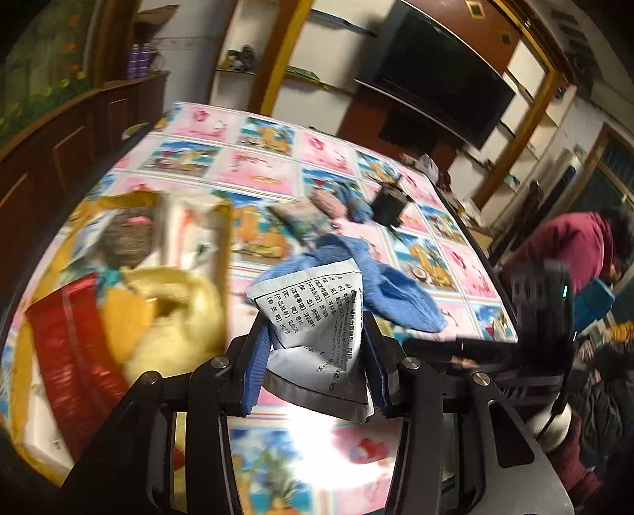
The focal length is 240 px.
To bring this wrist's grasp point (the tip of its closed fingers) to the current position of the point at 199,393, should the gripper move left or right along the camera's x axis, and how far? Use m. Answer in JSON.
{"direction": "left", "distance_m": 0.035}

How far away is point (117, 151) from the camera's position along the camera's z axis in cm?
31.2

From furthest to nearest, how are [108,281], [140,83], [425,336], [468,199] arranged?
[468,199] → [140,83] → [425,336] → [108,281]

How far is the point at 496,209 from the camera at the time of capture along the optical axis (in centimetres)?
206.4

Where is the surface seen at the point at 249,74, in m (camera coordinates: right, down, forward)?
(-0.378, -1.082, 1.093)

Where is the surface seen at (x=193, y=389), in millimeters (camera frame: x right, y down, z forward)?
(-37, 40, 62)

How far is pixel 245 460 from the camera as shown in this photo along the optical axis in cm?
13.1

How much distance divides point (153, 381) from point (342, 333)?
80mm

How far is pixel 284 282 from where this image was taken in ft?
0.352

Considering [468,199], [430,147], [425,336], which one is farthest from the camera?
[468,199]

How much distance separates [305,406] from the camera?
92 mm

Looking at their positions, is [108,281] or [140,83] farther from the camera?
[140,83]

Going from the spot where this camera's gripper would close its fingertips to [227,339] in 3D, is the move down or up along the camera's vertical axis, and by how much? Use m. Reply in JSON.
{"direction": "down", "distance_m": 0.020}

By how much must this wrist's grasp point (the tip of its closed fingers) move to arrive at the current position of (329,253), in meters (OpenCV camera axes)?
(0.017, -0.041, 0.136)

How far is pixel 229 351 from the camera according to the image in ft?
0.285

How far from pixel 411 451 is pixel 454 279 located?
1.367 ft

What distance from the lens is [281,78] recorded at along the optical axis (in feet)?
3.862

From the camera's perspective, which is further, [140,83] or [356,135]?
[356,135]

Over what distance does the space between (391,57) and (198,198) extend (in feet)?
5.043

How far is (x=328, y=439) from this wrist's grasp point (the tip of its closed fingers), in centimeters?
12.1

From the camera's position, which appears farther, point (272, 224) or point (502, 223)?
point (502, 223)

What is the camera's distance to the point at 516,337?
1.122ft

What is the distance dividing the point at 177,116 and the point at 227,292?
1.623 ft

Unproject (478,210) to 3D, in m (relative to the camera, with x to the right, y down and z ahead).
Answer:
(1.618, -0.482, 1.974)

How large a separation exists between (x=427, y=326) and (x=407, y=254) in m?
0.138

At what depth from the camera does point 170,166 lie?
1.081ft
